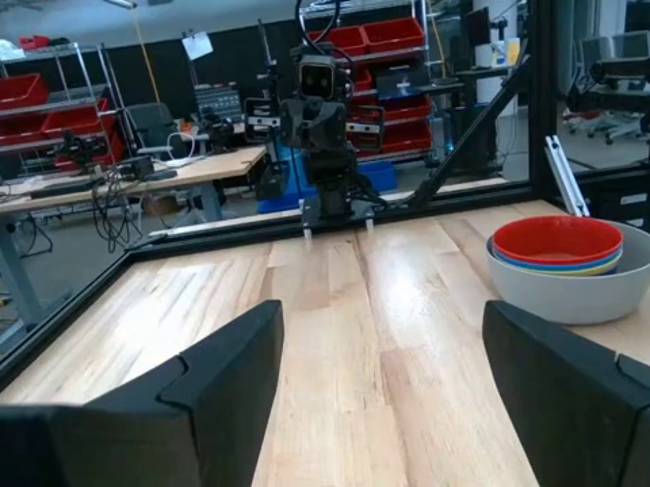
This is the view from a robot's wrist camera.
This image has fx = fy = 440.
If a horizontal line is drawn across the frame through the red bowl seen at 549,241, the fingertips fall below it.
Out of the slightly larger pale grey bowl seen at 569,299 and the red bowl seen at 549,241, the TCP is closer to the slightly larger pale grey bowl.
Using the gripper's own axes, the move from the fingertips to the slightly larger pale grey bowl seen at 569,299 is 0.189 m to the right, 0.122 m down and 0.257 m forward.
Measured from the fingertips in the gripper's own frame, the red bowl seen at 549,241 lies 0.213 m to the right, 0.103 m down and 0.362 m forward.
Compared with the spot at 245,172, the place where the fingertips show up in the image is lower.
